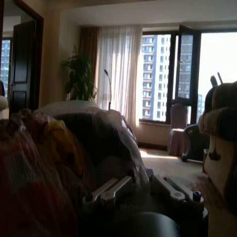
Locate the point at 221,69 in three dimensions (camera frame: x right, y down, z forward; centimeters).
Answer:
(239.7, -85.8, 358.0)

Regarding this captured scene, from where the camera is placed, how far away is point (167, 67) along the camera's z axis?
401.5cm

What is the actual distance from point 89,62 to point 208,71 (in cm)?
280.3

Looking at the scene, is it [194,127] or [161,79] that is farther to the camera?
[161,79]

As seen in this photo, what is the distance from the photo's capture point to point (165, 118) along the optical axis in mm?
3989

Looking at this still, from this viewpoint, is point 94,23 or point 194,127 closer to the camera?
point 194,127

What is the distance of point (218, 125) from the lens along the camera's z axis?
49.15 inches

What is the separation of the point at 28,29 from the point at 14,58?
24.74 inches

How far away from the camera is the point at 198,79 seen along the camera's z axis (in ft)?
12.299

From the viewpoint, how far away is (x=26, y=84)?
12.207ft

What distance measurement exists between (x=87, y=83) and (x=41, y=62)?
1.084 m

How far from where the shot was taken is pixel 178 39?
370.1 centimetres

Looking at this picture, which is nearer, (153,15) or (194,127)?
(194,127)

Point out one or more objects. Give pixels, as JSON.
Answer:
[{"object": "liner", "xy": [117, 128]}]

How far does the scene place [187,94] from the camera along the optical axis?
12.544 feet

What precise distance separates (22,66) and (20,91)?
0.433 meters

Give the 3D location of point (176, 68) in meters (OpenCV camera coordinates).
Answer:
(1.368, -0.876, 3.670)

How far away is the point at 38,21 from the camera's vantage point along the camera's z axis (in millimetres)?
3667
